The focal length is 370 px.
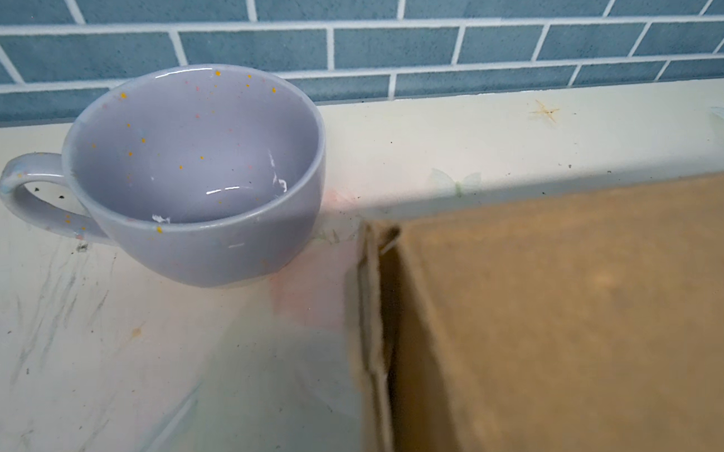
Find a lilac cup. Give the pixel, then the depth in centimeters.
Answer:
[197,175], 25.9 centimeters

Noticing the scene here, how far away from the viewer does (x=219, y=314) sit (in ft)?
0.720

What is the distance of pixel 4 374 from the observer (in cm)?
19.7

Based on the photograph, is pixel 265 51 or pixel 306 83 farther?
pixel 306 83

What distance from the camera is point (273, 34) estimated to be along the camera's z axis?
34.6 cm

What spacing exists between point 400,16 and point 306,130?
7.75 inches

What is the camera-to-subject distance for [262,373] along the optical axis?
0.652 ft

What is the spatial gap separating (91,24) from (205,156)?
15.7 cm

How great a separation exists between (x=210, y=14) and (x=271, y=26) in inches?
1.82

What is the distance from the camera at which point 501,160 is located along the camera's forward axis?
31.9 cm

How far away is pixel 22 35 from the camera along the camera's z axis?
314mm

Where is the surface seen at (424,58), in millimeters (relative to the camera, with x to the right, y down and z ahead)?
(64, -154, 388)

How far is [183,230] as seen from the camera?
0.517ft

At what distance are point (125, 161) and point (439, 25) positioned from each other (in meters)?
0.288

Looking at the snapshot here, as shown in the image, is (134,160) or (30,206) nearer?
(30,206)

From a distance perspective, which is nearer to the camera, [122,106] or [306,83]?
[122,106]

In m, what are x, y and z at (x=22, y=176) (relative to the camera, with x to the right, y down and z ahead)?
(-0.152, -0.020, 0.183)

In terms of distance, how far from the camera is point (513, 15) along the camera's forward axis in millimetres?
372
